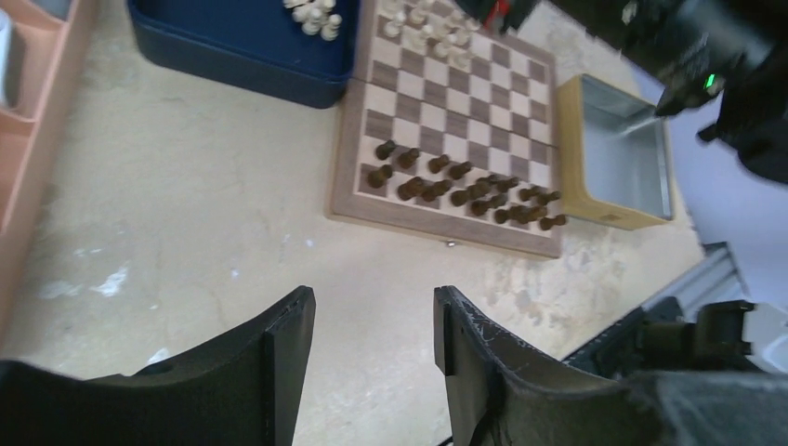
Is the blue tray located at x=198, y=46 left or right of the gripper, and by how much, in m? Left 0.154 metres
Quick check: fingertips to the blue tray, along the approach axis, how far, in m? Around 0.241 metres
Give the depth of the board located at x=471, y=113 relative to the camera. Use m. Around 0.464 metres
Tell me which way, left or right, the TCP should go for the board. Right
